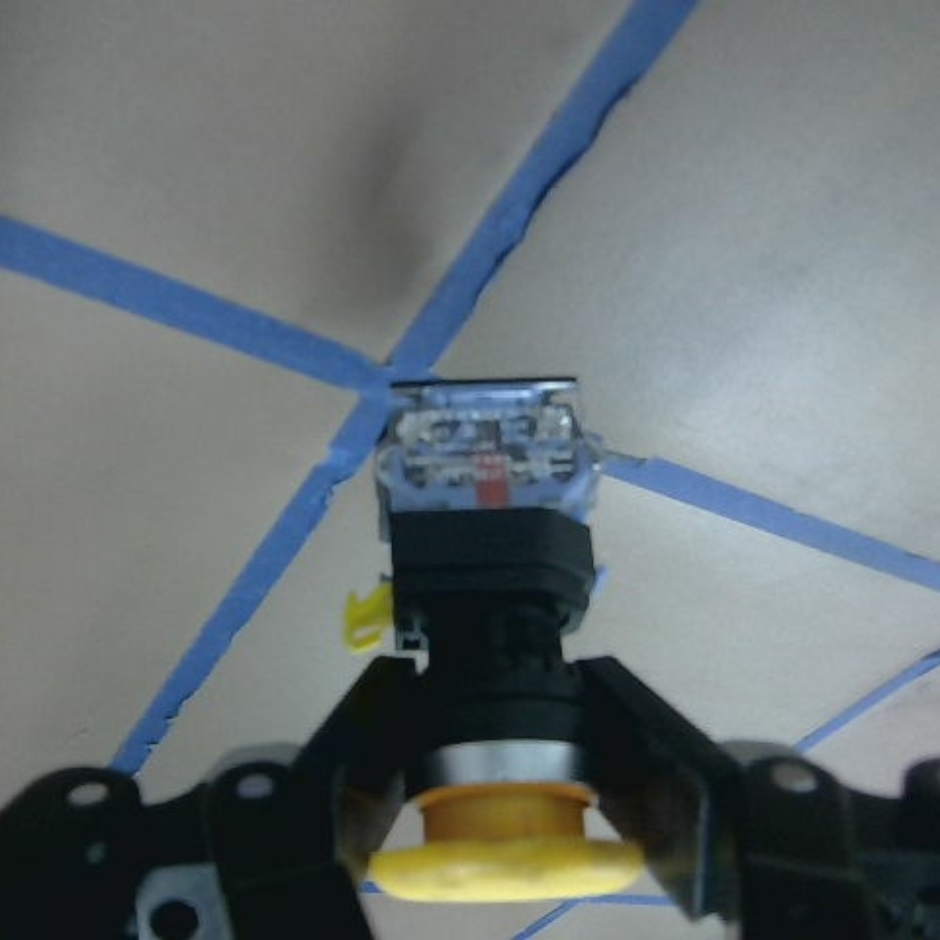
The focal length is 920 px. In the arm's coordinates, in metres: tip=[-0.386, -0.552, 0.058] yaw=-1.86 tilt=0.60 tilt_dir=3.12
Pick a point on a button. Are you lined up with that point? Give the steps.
Button: at (486, 590)
Going straight down, the gripper lands at: (426, 423)
Offset right in the picture: about -0.003 m
Offset up in the picture: about 0.030 m (as if seen from straight overhead; perspective puts the point's pixel below the landing spot)
Picture right, in the arm's axes = (cos(yaw), sin(yaw)) = (cos(-1.86), sin(-1.86)) = (-0.285, -0.958)
Picture up, in the arm's axes = (-sin(yaw), cos(yaw)) = (0.958, -0.285)
Move = offset right * picture right + offset up * picture up = -0.003 * (-0.285, -0.958) + 0.030 * (0.958, -0.285) = (0.030, -0.006) m
Goal = tip + move = (-0.386, -0.552) + (0.030, -0.006) = (-0.356, -0.558) m
Length of the move = sqrt(0.030^2 + (-0.006)^2) = 0.031 m
Lined up (within 0.02 m)? 0.031 >= 0.02, so no
